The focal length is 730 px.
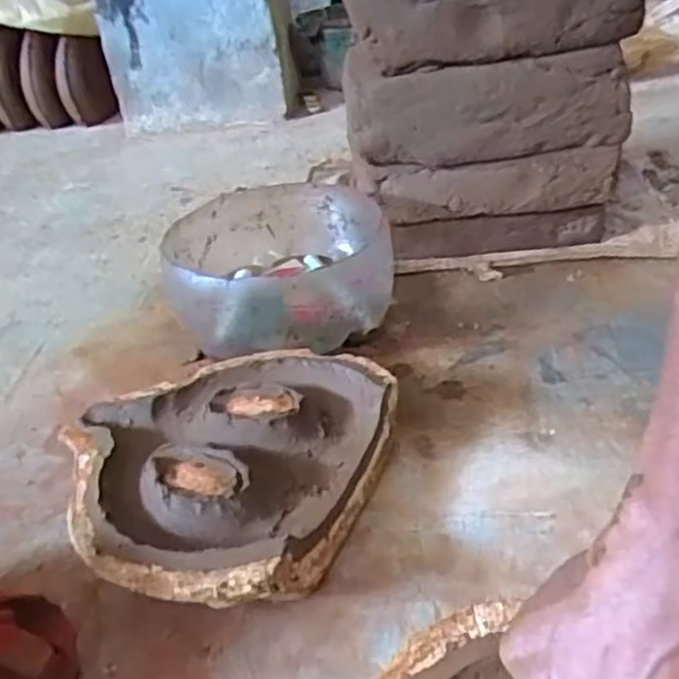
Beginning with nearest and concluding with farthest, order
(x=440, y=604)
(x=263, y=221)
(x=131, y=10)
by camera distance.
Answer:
(x=440, y=604), (x=263, y=221), (x=131, y=10)

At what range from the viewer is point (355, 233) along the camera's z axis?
830 mm

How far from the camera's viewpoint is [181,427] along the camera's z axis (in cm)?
63.6

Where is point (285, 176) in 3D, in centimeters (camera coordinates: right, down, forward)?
(-9.5, -28.4, 126.8)

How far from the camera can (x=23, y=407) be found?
0.753 meters

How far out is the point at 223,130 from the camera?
1516 mm

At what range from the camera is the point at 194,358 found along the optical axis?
78.4 centimetres

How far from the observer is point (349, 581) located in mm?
527

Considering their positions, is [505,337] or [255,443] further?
[505,337]

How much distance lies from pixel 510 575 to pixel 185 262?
0.502 metres

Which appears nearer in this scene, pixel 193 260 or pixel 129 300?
pixel 193 260

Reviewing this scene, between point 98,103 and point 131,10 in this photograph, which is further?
point 98,103

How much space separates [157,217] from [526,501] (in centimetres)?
77.6

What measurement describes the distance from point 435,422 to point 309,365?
5.02 inches

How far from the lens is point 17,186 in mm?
1347

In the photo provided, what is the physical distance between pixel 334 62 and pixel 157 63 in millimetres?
386

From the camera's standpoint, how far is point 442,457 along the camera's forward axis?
2.058ft

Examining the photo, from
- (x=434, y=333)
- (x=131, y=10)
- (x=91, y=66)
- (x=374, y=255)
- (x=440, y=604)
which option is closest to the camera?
(x=440, y=604)

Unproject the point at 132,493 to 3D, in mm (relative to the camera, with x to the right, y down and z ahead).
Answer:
(-160, 119, 563)

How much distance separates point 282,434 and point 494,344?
0.275 meters

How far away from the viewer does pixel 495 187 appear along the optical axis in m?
0.828

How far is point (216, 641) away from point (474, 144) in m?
0.561

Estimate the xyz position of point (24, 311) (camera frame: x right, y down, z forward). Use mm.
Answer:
(-400, -36, 922)
